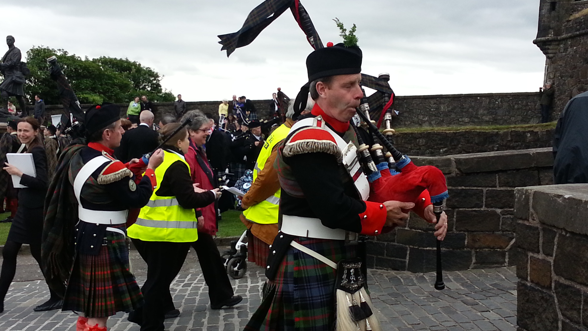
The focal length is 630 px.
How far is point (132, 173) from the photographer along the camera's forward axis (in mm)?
4383

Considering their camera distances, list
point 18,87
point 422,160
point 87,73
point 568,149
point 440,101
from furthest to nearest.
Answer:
point 87,73
point 440,101
point 18,87
point 422,160
point 568,149

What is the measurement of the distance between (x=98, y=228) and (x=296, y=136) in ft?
7.34

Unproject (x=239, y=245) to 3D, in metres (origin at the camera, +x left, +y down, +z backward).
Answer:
(0.70, 1.02, -7.99)

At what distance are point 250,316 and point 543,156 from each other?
3.77 meters

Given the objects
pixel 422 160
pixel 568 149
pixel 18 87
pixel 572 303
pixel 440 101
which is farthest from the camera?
pixel 440 101

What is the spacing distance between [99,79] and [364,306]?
7672 cm

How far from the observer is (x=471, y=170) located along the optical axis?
723cm

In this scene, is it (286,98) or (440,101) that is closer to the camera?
(286,98)

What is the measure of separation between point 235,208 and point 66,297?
23.6 feet

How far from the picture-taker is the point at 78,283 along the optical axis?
439 cm

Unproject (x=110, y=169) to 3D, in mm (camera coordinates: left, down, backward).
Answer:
(1242, 29, -4264)

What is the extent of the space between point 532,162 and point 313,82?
5.06 meters

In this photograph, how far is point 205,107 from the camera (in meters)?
28.7

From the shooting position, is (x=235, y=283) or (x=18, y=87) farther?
(x=18, y=87)

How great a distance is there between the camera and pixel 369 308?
289 centimetres

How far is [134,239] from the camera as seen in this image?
5.91 meters

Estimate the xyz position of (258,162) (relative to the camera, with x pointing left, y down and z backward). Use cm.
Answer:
(34, -2, -594)

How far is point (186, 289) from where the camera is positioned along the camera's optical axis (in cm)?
757

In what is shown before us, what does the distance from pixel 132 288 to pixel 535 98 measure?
84.9 ft

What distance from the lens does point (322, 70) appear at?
2.81 m

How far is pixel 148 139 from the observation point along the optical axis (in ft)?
19.4
